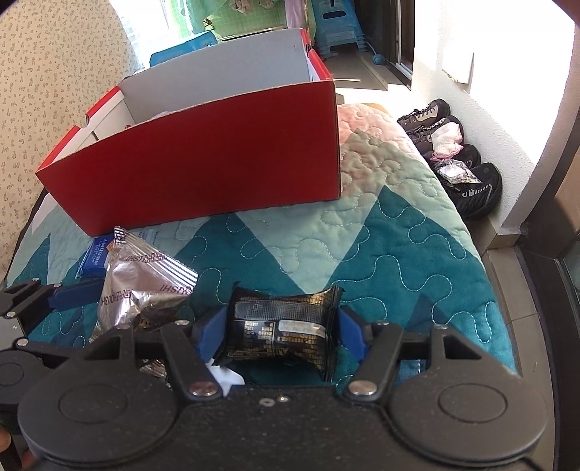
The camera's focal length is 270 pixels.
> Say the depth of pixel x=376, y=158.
0.249 m.
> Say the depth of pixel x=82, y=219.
0.228 m.
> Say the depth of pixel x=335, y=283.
0.181 m.
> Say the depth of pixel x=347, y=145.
0.268 m.
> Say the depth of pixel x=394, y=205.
0.211 m.
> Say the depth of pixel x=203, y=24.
1.146 m.
